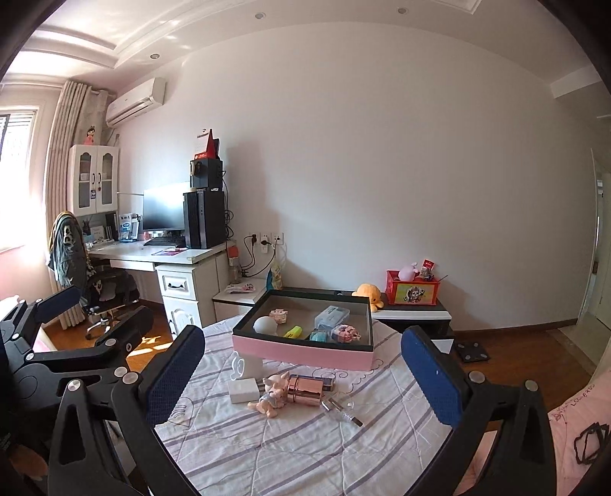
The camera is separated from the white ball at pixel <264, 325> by 0.47 meters.
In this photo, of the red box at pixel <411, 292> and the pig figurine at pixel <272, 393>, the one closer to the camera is the pig figurine.
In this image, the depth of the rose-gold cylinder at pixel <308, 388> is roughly 0.32 meters.
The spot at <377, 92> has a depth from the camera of 1.28 meters.
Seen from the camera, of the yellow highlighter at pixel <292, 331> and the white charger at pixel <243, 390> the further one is the yellow highlighter.
